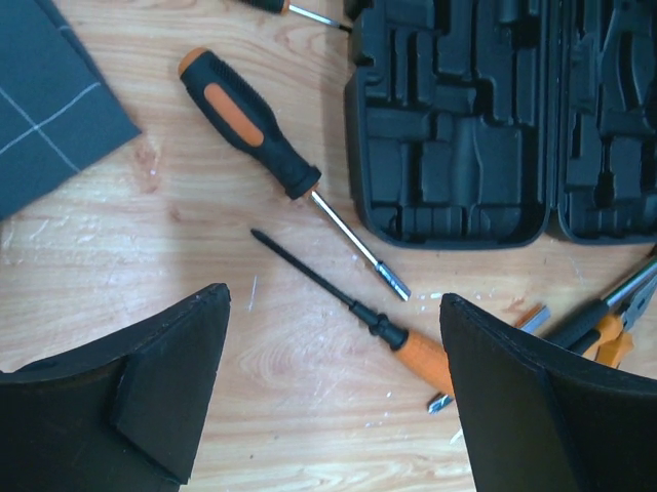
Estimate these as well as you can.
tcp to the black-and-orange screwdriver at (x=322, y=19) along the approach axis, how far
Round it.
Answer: Around 19cm.
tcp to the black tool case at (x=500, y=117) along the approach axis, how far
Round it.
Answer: Around 17cm.
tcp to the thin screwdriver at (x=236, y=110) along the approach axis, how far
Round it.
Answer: Around 11cm.
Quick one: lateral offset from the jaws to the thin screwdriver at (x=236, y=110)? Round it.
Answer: 5cm to the left.
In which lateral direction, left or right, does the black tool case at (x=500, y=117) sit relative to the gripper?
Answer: Right.
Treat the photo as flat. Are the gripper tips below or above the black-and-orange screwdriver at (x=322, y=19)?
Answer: Below.
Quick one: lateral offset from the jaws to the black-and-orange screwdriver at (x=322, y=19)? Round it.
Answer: 1cm to the left.
